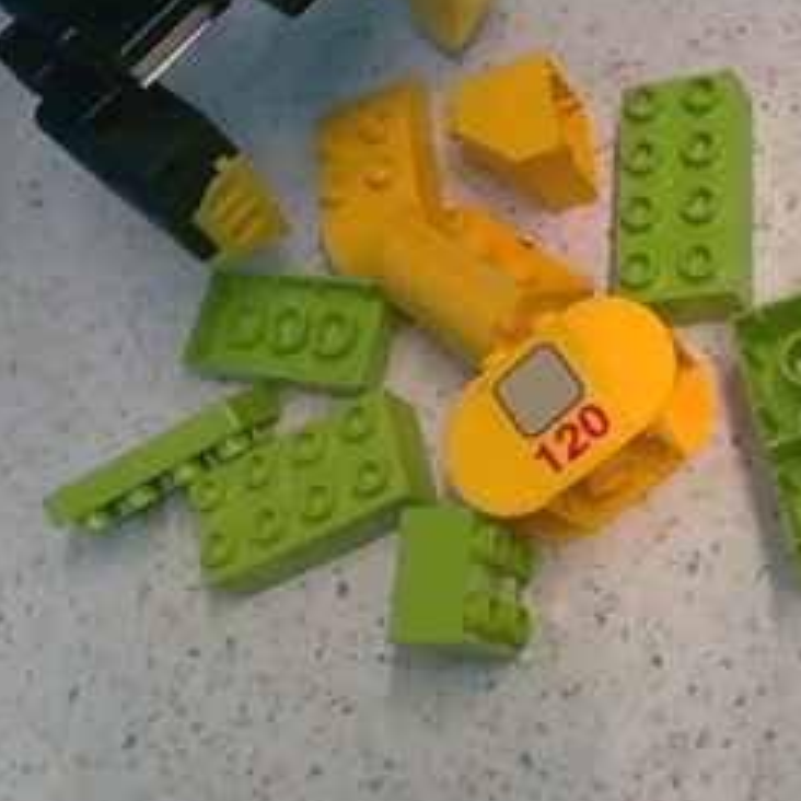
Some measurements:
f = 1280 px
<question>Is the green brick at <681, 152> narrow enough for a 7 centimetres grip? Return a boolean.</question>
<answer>true</answer>
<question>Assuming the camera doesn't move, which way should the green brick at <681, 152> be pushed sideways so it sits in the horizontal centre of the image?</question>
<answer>left</answer>
